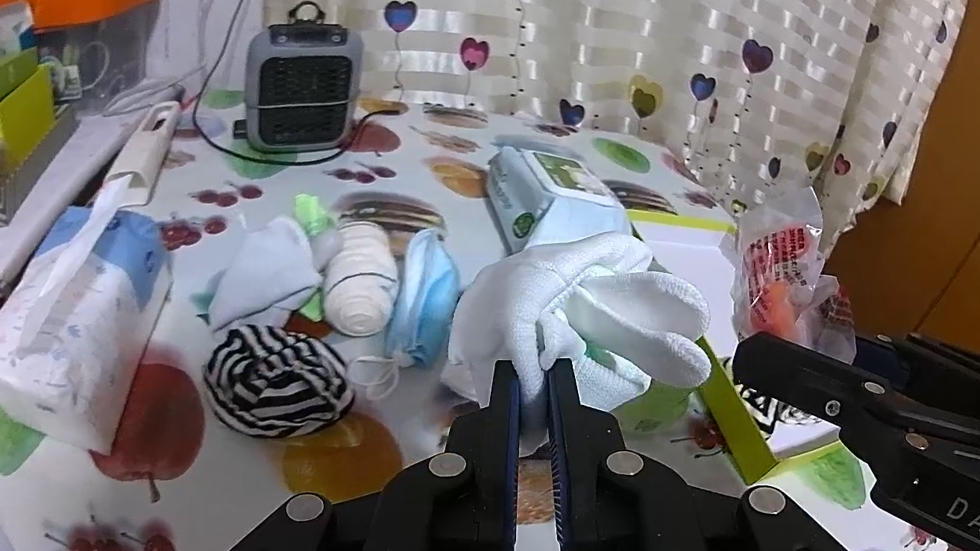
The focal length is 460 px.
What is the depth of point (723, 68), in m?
0.734
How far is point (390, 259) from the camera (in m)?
0.284
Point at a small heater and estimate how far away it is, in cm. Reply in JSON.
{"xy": [306, 63], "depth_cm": 36.8}
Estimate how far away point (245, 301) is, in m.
0.233
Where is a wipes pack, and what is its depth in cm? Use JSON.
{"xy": [547, 197], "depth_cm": 35.3}
